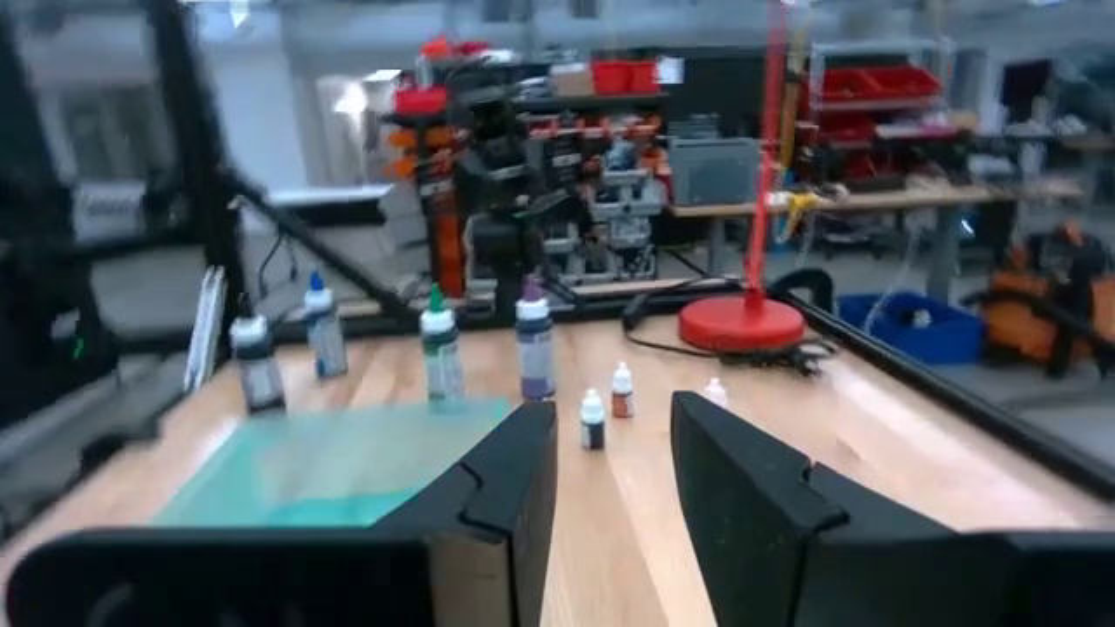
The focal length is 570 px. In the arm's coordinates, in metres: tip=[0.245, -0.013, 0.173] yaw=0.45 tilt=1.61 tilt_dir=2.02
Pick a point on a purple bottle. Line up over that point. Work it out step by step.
Purple bottle: pixel (532, 305)
Where the gripper would land: below the picture
Error right in the picture ≈ -0.044 m
Error up in the picture ≈ 0.397 m
Picture right, in the arm's axes = (cos(yaw), sin(yaw)) = (cos(0.45), sin(0.45)) = (0.900, 0.435)
Picture up, in the arm's axes = (-sin(yaw), cos(yaw)) = (-0.435, 0.900)
Move = error right · picture right + error up · picture up = -0.044 · (0.900, 0.435) + 0.397 · (-0.435, 0.900) = (-0.212, 0.338) m
Target = tip + move = (0.245, -0.013) + (-0.212, 0.338) = (0.033, 0.325) m
Distance to move = √((-0.212)² + 0.338²) = 0.399 m
Lined up before the move (within 0.02 m)? 0.399 ≥ 0.02, so no
